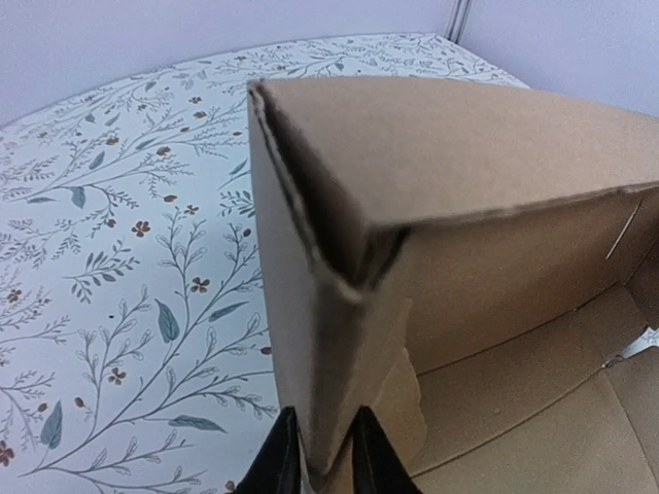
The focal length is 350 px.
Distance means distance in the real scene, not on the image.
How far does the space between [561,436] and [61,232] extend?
431 mm

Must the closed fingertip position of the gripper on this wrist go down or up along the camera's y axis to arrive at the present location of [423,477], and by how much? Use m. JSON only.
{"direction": "down", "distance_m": 0.084}

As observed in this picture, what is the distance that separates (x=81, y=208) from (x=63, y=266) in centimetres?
6.4

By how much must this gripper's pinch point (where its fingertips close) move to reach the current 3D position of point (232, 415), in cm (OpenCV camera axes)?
(-5.6, 4.9, 9.2)

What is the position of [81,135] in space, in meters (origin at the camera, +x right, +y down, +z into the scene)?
(-0.292, -0.127, 0.337)

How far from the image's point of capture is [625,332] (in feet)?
0.775

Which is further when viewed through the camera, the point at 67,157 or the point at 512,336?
the point at 67,157

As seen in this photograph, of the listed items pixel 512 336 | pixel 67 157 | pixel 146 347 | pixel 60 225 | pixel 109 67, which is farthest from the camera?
pixel 109 67

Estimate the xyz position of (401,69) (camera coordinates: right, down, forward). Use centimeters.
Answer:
(12.1, -28.1, 51.8)

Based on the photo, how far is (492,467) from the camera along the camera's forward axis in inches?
6.73

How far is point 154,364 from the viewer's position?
197 mm

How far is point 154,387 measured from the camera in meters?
0.188

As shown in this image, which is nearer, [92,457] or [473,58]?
[92,457]

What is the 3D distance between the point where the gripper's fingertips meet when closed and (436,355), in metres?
0.133

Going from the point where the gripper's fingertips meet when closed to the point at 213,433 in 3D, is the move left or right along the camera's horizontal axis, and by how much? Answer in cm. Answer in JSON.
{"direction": "left", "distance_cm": 6.6}

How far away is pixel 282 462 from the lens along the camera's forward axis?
0.065 m

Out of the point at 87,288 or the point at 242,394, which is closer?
the point at 242,394

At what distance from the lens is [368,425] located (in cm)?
8.0

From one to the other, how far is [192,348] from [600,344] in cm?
32.3

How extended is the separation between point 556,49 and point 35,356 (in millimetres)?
900

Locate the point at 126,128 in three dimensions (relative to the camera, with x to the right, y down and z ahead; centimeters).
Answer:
(-23.4, -13.3, 35.0)

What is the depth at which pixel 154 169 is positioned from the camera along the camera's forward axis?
0.308 metres

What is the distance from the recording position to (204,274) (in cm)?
24.4

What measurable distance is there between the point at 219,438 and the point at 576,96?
790 mm

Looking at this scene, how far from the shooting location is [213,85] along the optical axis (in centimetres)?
42.3

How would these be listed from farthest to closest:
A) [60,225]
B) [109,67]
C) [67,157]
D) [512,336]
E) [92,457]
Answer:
[109,67] > [67,157] > [60,225] > [512,336] > [92,457]

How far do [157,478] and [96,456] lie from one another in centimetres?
4.2
